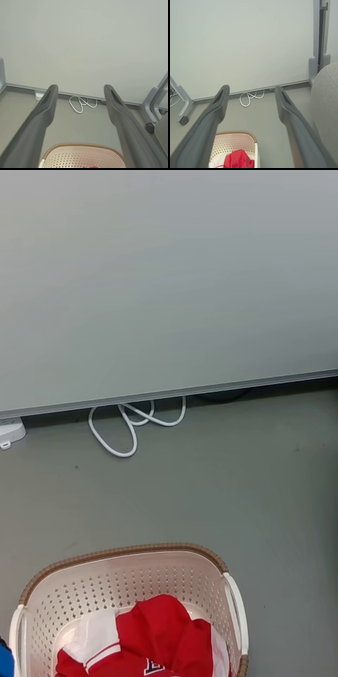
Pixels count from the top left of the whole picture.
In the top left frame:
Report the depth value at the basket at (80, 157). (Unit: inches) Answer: About 18.9 inches.
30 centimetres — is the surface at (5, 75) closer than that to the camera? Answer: Nope.
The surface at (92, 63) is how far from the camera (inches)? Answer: About 26.9 inches.
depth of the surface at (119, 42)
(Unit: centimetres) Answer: About 62.3 centimetres.
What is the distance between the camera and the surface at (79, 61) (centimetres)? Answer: About 67.0 centimetres.
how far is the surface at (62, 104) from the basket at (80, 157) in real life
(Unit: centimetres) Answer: About 38.3 centimetres.
